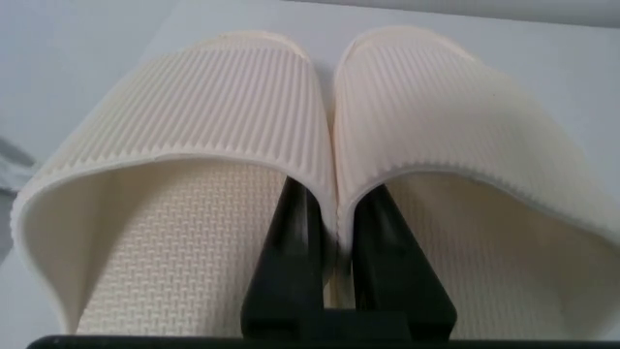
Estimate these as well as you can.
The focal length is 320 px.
how far away is the surface at (70, 223) from the camera in this shot
Measure in inches. 6.2 inches
how far is the surface at (62, 212) from the surface at (70, 223) in real life
Measure in inches. 0.3 inches
The surface at (62, 212) is how far from the camera, in inches? 6.0 inches
